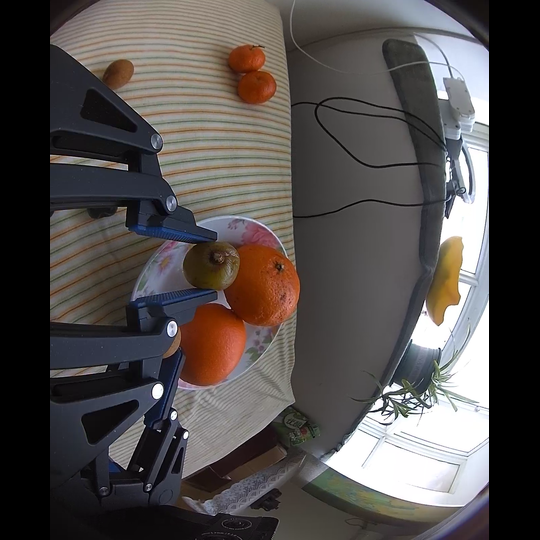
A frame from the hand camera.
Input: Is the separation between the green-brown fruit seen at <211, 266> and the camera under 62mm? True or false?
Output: False
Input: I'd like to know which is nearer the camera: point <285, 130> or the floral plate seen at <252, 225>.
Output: The floral plate seen at <252, 225>
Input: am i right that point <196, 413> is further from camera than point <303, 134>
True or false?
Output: False
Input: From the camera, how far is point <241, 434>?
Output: 309mm
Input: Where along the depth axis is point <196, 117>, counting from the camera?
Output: 140mm
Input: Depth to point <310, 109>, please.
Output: 312mm
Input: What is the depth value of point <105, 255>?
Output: 124mm
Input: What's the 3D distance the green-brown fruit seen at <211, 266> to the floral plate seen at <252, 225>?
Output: 84mm
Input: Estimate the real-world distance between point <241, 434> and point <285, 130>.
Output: 513mm
